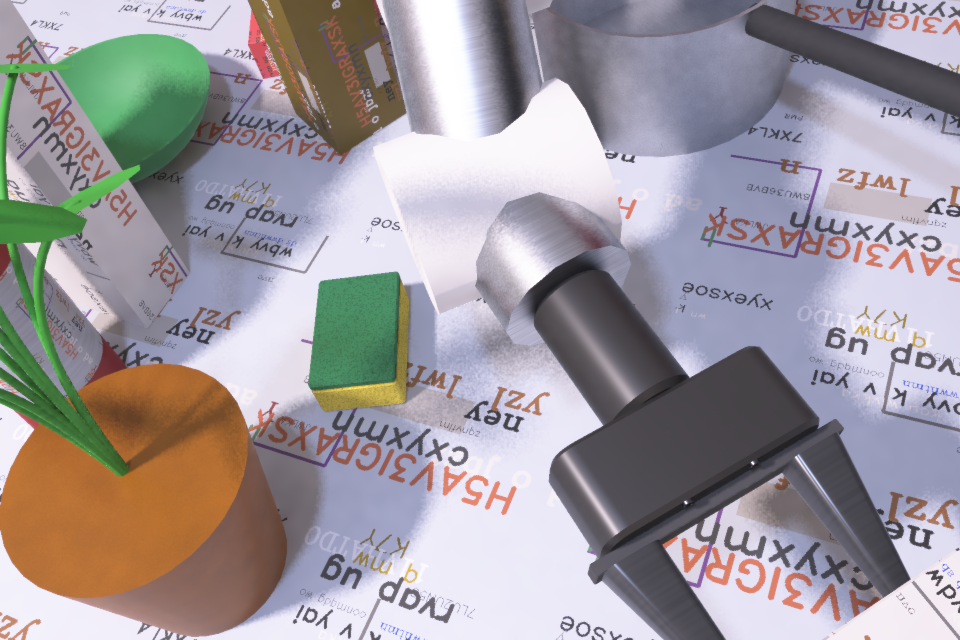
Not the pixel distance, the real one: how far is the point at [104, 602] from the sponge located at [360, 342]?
23.2 cm
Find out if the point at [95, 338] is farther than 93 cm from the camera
no
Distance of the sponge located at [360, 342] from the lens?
64.0 cm
